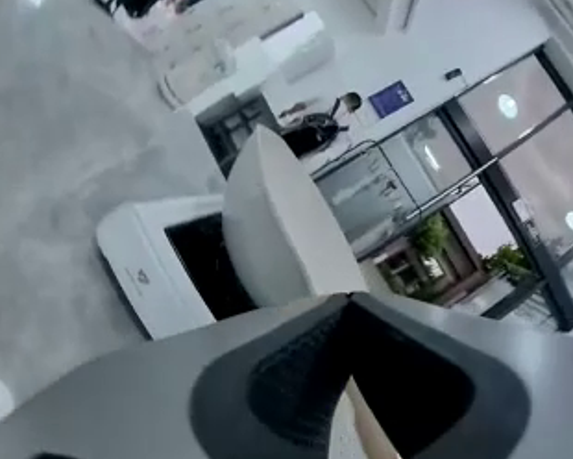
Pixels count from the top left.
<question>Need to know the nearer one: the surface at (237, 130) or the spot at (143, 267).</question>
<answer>spot at (143, 267)</answer>
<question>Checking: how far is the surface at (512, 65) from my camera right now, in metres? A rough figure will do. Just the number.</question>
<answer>2.3</answer>
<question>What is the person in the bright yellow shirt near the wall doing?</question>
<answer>The person's shirt is dark, not yellow.</answer>
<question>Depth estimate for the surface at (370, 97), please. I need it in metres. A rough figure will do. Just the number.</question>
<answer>2.6</answer>
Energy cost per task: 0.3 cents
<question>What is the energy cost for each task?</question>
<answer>0.3 cents</answer>
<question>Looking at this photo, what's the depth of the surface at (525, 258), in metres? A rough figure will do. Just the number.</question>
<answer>2.6</answer>
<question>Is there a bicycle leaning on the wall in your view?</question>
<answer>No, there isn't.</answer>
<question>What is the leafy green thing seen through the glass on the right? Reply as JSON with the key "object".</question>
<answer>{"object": "plant"}</answer>
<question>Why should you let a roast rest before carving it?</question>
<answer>Resting lets the juices settle back into the meat, so less runs out when it is cut.</answer>
